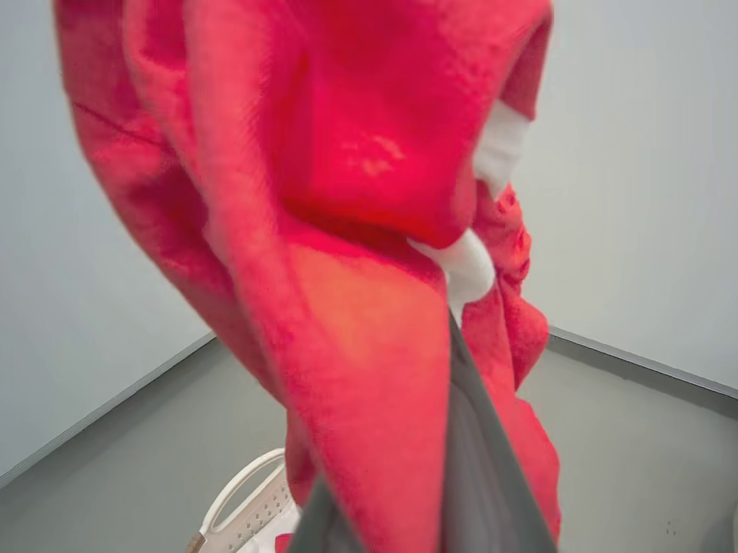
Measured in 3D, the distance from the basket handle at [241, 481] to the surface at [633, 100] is 67 cm.
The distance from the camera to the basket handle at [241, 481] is 42 cm.
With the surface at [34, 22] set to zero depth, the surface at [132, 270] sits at 17 cm.
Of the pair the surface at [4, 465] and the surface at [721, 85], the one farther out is the surface at [4, 465].
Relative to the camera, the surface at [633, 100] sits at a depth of 46 cm.
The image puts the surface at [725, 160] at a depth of 43 cm.
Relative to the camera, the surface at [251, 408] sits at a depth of 69 cm.
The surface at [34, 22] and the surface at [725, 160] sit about 83 cm from each other.
